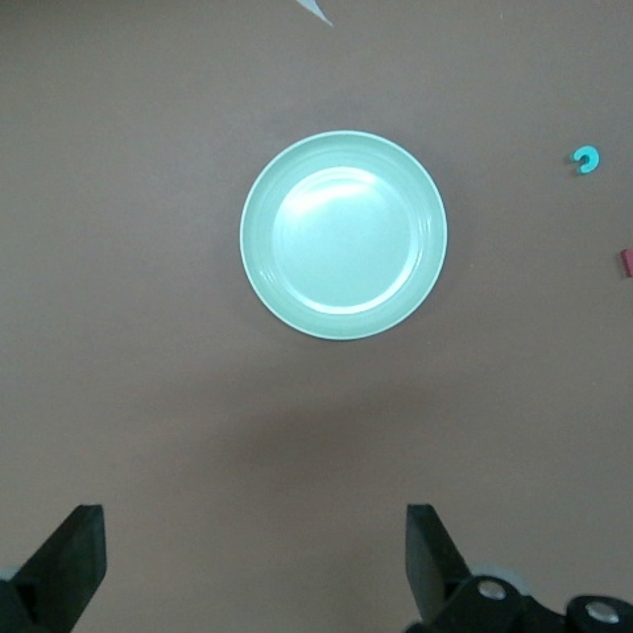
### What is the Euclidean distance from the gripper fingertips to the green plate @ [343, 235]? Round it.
Roughly 15 inches.

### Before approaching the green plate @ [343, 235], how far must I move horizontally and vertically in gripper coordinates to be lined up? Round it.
3 inches right and 5 inches up.

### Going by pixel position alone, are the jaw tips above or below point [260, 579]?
Above.

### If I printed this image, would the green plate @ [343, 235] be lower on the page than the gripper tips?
No.

